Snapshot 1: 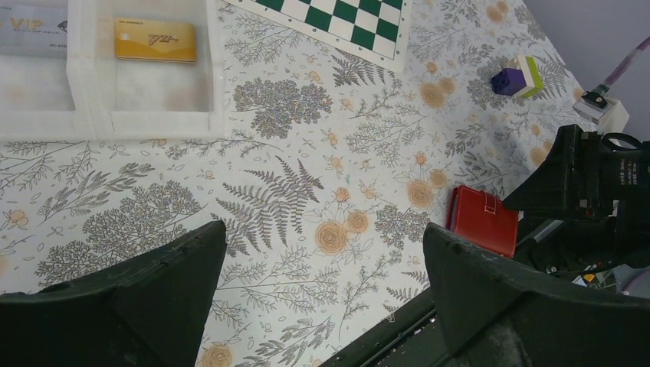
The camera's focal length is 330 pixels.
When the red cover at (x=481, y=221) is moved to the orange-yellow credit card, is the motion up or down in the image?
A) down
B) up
B
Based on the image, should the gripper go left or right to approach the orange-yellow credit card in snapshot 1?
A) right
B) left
B
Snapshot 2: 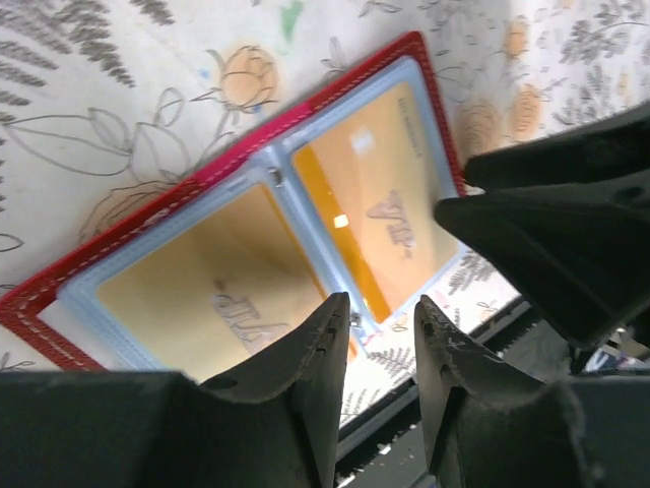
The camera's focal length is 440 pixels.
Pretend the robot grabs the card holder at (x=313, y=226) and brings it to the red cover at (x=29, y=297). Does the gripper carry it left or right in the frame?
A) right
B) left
B
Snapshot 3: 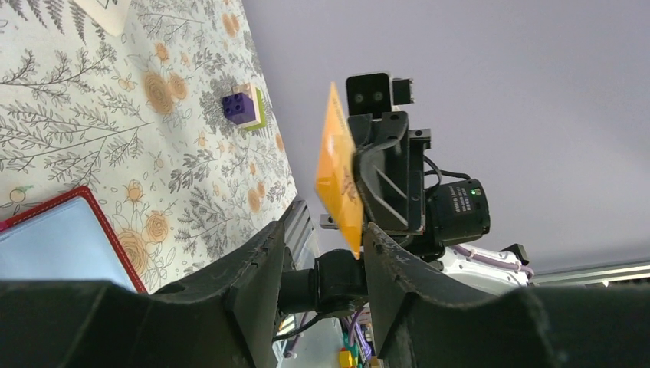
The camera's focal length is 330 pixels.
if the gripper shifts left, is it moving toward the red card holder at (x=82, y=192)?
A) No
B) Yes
B
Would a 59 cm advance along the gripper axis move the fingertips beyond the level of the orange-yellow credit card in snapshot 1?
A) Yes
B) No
A
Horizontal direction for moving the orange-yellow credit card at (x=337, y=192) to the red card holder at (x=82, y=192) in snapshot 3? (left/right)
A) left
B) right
A
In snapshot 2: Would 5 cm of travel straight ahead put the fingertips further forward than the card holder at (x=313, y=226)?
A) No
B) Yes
B
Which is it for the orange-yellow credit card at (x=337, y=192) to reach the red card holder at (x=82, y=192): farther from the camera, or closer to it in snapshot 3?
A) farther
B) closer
A
